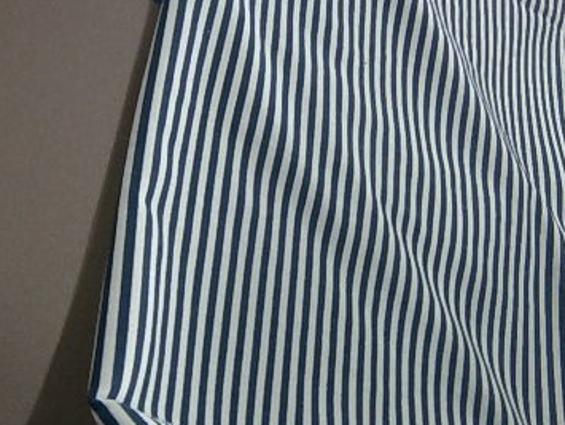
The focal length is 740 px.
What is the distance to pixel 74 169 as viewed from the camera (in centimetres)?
23.2

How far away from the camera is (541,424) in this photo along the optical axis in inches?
12.09

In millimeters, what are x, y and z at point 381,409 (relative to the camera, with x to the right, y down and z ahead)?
(36, 71, 266)

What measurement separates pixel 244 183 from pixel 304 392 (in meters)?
0.076

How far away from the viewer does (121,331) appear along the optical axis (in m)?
0.221

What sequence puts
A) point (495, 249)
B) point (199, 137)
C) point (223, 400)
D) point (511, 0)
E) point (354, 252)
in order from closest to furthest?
point (223, 400) → point (199, 137) → point (354, 252) → point (495, 249) → point (511, 0)

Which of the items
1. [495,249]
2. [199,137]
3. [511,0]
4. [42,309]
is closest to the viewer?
[42,309]

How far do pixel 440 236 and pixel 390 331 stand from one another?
5.1cm

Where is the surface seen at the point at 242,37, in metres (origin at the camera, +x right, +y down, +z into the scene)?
(-0.015, -0.067, 0.287)

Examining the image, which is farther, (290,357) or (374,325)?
(374,325)

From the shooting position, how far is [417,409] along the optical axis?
0.904ft

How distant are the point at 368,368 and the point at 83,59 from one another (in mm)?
147

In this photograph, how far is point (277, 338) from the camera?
0.822ft

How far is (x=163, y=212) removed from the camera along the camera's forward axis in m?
0.244

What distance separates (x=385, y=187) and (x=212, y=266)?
0.090 meters

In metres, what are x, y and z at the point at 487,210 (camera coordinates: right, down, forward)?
(0.091, -0.001, 0.333)

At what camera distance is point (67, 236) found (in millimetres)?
223

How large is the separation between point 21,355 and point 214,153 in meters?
0.098

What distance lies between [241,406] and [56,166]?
0.313 ft

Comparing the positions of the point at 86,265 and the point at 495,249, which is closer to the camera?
the point at 86,265

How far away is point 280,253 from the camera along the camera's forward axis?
0.265 m

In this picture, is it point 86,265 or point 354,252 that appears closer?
point 86,265

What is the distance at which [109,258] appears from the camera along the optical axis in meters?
0.228
